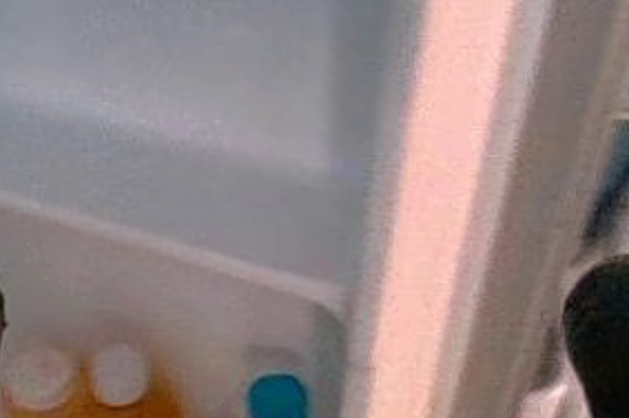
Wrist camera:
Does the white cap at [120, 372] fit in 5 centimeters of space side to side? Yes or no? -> Yes.
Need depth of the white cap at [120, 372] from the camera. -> Approximately 479 millimeters.
